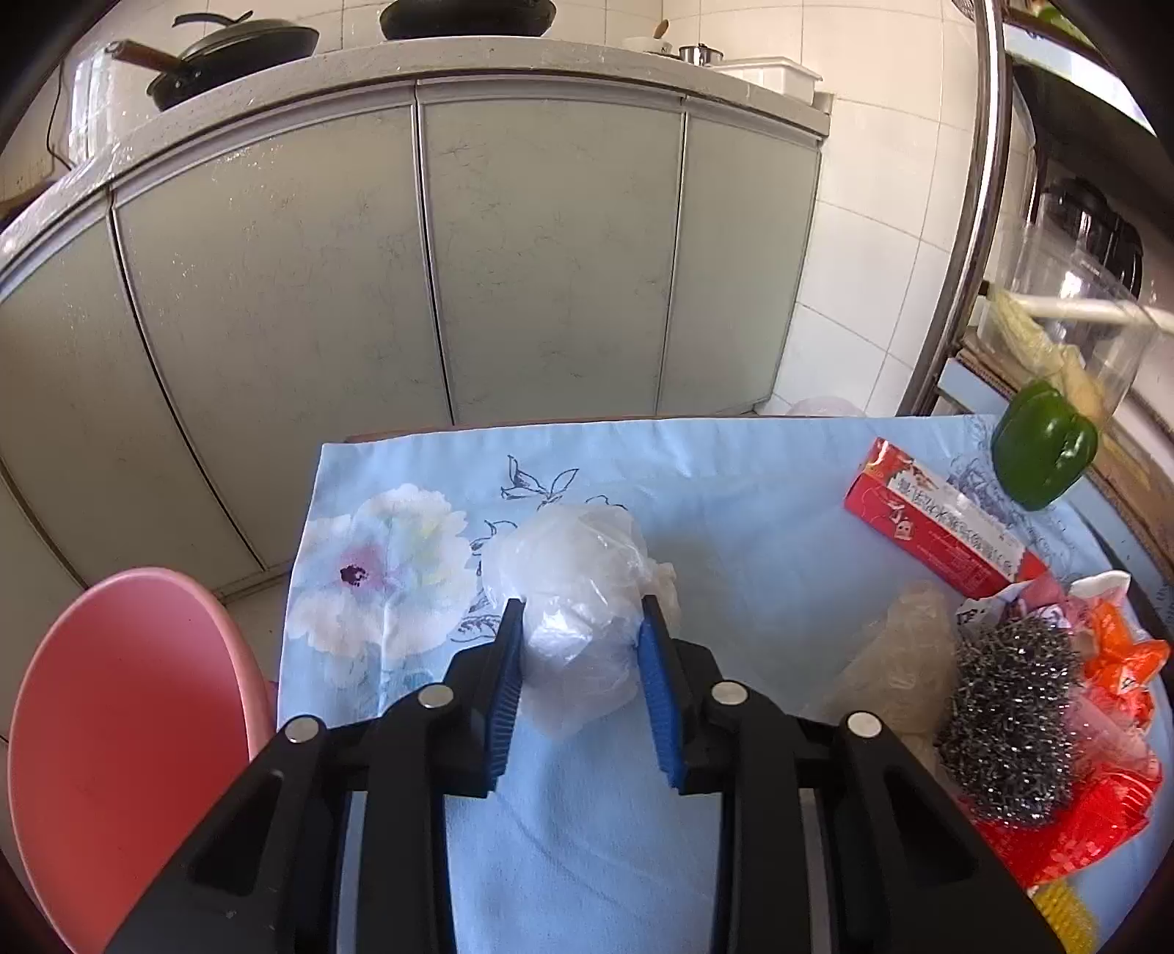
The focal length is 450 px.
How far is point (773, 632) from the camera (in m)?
0.16
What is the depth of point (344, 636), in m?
0.14
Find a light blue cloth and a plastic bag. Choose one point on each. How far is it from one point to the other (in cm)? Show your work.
Light blue cloth: at (585, 853), depth ≈ 10.2 cm
Plastic bag: at (580, 568), depth ≈ 11.3 cm
Difference in the image plane ≈ 8.6 cm
Depth difference = 11.3 - 10.2 = 1.1 cm
Total distance = sqrt(difference in the image plane^2 + depth difference^2) = sqrt(8.6^2 + 1.1^2) = 8.7 cm
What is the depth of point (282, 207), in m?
0.35
